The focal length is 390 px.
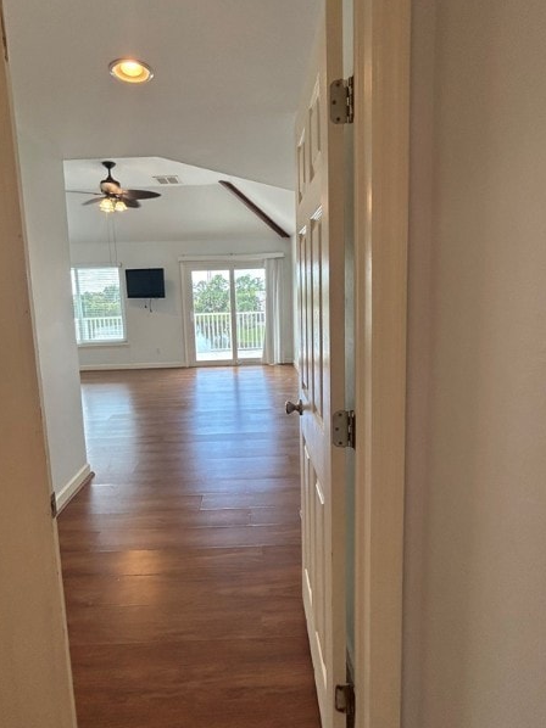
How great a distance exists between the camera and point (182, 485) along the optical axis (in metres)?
3.04

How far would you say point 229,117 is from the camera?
211 centimetres

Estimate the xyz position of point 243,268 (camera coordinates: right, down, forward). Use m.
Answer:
(-0.62, -1.93, 7.57)

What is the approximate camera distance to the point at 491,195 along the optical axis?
0.62 m

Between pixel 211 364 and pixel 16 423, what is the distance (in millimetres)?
6990

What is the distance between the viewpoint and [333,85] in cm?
85

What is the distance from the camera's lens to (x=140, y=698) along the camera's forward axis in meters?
1.48

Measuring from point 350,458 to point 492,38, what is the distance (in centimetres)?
100

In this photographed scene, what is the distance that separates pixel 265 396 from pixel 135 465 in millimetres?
2431

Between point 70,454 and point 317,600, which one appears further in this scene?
point 70,454

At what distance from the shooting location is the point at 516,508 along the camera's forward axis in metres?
0.63

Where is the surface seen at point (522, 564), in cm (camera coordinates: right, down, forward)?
(37, 29, 62)

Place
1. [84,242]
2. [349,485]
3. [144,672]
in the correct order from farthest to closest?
[84,242] → [144,672] → [349,485]

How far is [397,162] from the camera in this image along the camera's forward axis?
75 centimetres

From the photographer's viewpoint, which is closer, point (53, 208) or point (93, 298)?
point (53, 208)

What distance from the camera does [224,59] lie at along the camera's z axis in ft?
5.42

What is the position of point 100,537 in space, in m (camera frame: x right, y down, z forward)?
(-1.07, 1.06, 2.40)

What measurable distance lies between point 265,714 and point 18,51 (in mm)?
2768

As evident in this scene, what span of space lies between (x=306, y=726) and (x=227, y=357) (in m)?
6.76

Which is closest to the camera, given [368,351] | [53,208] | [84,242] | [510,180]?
[510,180]

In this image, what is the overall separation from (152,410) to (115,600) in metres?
3.26

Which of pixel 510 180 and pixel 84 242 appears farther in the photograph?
pixel 84 242

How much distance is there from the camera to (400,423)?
0.86 m
